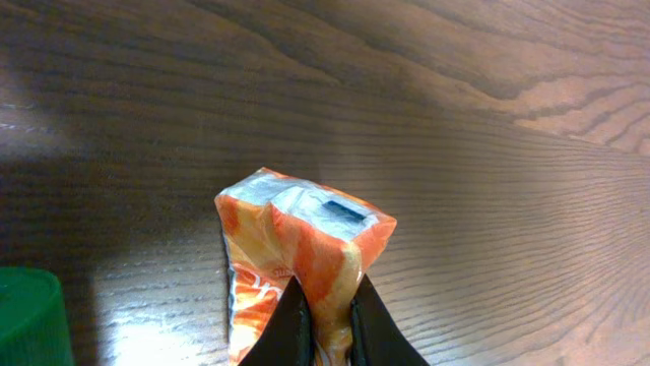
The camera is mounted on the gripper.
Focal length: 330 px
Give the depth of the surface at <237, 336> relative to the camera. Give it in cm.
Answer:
roughly 12.4 cm
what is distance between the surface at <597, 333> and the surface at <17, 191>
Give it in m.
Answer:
roughly 0.433 m
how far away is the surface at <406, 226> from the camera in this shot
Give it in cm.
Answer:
roughly 17.1 cm
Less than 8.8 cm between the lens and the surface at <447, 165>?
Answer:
no
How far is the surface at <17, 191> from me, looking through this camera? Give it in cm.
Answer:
roughly 9.2 cm
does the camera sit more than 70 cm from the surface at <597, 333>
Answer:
no
